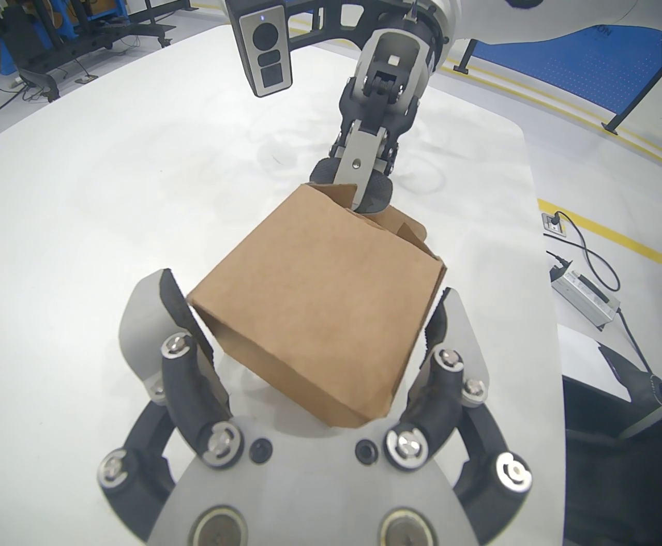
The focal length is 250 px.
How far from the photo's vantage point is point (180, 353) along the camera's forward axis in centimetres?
7.7

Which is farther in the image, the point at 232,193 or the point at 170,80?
the point at 170,80

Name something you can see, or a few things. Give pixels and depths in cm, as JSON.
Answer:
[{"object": "carton", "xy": [321, 290], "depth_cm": 9.9}]

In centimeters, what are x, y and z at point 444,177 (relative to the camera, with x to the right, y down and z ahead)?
(15.4, -12.0, 29.3)

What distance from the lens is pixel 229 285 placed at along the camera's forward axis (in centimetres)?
9.4

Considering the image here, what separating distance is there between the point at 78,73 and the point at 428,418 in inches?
107.12

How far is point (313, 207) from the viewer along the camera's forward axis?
0.391 ft

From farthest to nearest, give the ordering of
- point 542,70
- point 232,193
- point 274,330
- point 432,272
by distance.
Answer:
point 542,70
point 232,193
point 432,272
point 274,330

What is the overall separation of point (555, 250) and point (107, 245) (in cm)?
150.2

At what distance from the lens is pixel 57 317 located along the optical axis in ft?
0.500

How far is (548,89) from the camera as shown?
2.071 m

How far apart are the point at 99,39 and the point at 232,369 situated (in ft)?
8.911

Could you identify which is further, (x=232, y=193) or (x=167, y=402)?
(x=232, y=193)

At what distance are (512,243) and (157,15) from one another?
3.763 meters

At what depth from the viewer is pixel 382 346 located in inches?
3.73

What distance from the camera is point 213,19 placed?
7.621 feet

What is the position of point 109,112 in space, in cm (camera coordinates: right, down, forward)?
(-24.1, -19.1, 26.8)

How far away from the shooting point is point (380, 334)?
0.316ft
